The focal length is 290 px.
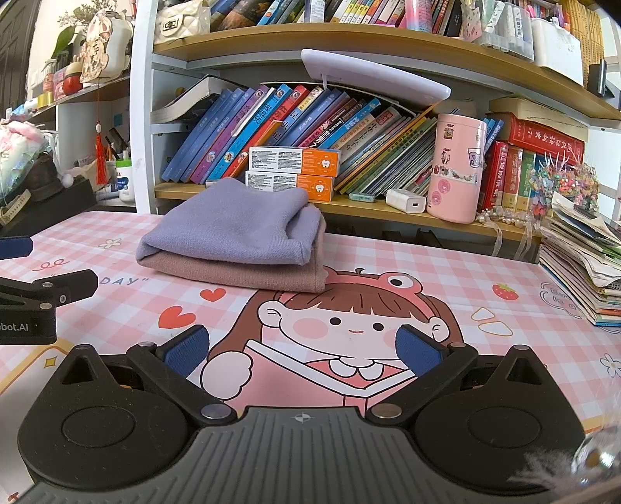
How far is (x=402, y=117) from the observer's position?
436 mm

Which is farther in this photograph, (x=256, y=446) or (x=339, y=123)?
(x=339, y=123)

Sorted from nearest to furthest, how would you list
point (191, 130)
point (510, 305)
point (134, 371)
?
point (134, 371)
point (510, 305)
point (191, 130)

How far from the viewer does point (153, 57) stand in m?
0.39

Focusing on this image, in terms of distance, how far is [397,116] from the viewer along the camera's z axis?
0.44 metres

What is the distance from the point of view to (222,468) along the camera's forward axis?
0.04 m

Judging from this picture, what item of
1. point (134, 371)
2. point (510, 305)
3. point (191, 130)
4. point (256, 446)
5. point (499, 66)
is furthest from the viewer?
point (191, 130)

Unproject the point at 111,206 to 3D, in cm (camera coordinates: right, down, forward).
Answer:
(-47.6, -13.2, 61.0)

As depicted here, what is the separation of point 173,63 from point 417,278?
59.5 centimetres

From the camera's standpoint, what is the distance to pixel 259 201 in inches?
14.77

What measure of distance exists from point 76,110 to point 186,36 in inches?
20.48

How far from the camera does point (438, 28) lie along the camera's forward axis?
34.5 centimetres

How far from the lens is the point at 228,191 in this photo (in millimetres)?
402

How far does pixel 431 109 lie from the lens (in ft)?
1.30

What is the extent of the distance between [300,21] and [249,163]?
284mm

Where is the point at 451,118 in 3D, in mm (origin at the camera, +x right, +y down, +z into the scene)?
(220, -206, 347)

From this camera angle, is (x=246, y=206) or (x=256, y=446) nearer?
(x=256, y=446)

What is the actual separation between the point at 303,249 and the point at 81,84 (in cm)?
75.4

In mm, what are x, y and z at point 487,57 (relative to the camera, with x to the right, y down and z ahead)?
(287, -309, 294)

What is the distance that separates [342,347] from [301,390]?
0.177 ft

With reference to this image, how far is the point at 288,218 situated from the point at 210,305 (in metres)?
0.13

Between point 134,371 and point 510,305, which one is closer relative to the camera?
point 134,371

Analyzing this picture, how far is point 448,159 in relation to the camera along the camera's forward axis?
370mm
